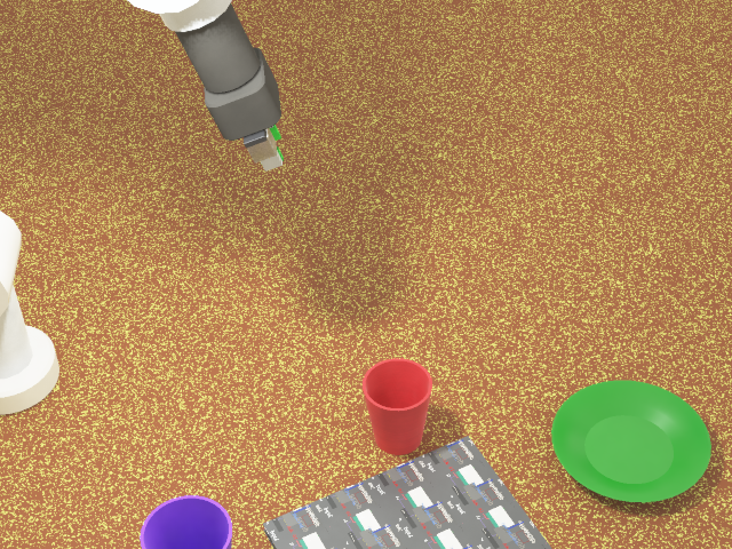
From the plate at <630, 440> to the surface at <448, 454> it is 0.2 meters.
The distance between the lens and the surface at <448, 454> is 1.4 meters.
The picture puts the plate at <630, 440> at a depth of 1.4 meters.
